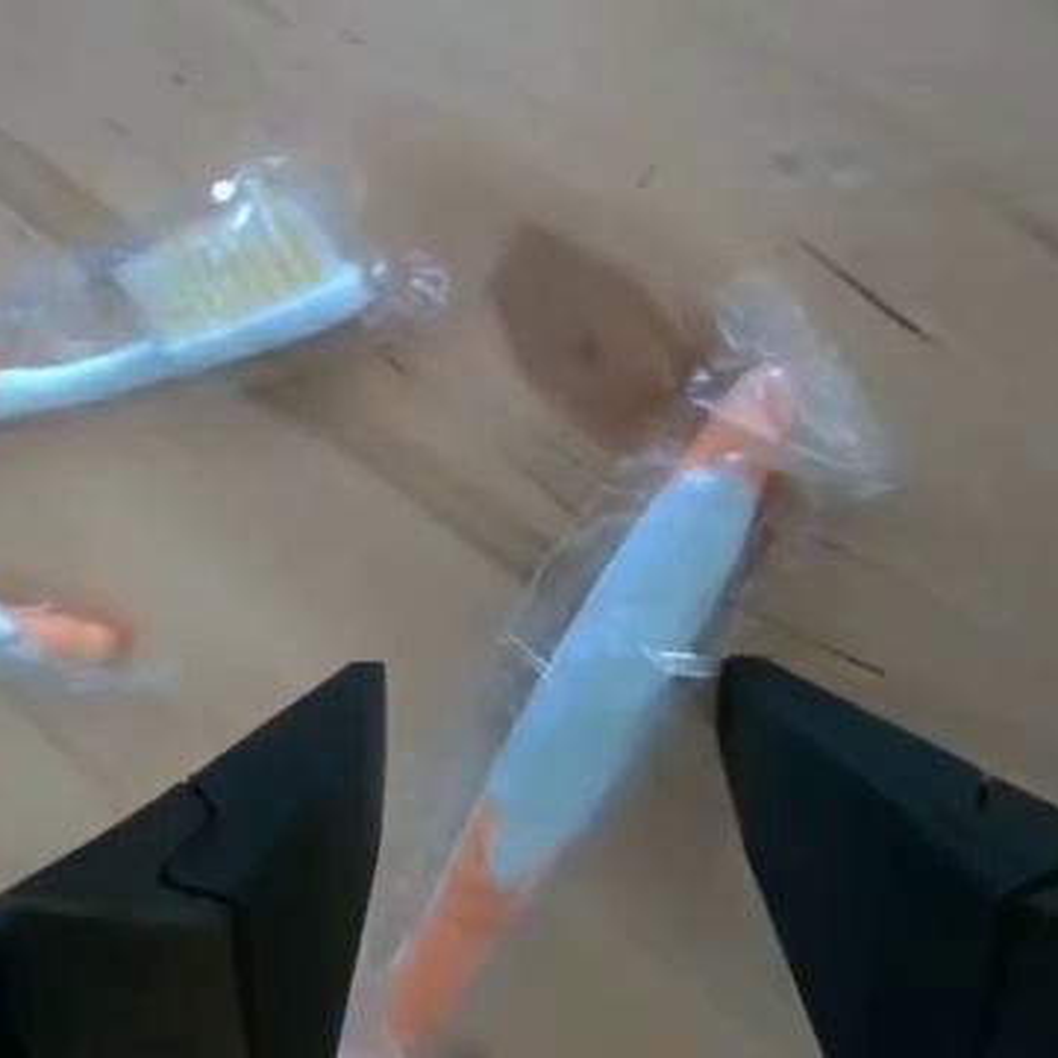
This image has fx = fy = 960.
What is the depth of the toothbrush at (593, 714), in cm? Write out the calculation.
True span ≈ 1.4 cm
Endpoints: (539, 684), (644, 743)
Span in pixels = √((644 - 539)² + (743 - 684)²) = 120 px
Depth = focal length × true span / span in pixels = 960 × 1.4 / 120 = 11.2 cm
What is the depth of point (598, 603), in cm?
11.0
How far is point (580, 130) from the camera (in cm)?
9.9
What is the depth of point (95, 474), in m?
0.142
